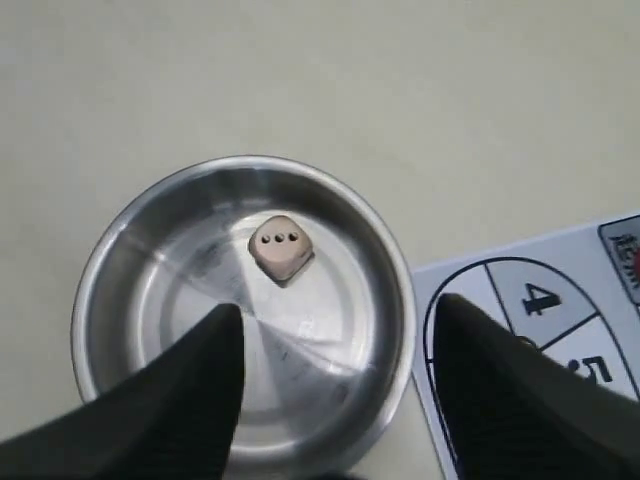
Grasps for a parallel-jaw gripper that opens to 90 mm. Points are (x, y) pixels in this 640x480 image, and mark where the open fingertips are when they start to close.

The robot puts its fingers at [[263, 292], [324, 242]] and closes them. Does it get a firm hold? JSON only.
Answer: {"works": true}

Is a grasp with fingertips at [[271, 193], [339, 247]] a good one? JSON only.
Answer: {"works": false, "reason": "slips"}

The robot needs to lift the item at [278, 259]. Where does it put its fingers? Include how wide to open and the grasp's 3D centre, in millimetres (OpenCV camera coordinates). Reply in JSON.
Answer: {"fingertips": [[250, 223], [313, 281]], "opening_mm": 55, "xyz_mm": [-24, 20, 308]}

